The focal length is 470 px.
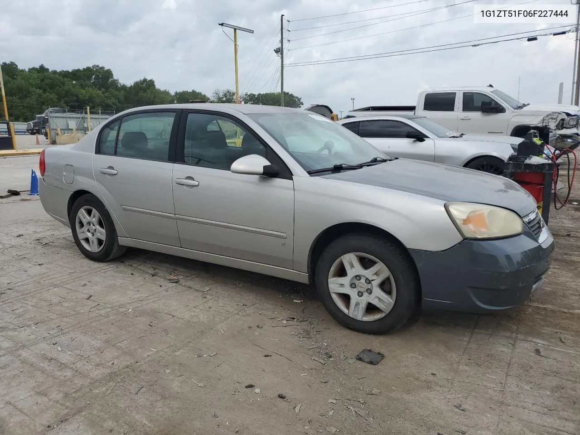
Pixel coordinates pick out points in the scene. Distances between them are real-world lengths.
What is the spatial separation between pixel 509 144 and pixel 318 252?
5483mm

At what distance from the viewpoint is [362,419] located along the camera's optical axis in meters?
2.47

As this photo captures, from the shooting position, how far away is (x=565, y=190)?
932 cm

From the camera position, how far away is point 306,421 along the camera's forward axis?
2463 mm

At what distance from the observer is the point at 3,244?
5785 mm

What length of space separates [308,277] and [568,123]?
1021 centimetres

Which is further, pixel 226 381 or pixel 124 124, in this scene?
pixel 124 124

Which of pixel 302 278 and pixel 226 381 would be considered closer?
pixel 226 381

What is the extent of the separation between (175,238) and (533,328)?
3007 mm

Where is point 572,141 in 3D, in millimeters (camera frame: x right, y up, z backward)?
(6693, 1812, -11227)

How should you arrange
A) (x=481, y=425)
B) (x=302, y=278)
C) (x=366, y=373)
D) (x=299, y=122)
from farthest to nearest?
(x=299, y=122)
(x=302, y=278)
(x=366, y=373)
(x=481, y=425)

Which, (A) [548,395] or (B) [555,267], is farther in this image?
(B) [555,267]

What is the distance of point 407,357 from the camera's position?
3076 mm

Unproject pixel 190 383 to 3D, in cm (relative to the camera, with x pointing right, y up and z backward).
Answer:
(-59, -98, -280)

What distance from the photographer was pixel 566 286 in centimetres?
421

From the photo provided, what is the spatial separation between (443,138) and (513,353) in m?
5.57

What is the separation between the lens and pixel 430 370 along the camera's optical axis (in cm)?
292

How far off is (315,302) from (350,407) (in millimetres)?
1470

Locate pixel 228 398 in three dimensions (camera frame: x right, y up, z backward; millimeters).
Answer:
(-348, -1015, -2660)

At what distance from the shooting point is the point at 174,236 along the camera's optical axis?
430cm

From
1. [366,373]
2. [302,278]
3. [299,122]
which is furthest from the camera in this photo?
[299,122]

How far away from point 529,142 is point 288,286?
11.0 ft

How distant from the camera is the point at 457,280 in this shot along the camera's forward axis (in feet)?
9.88
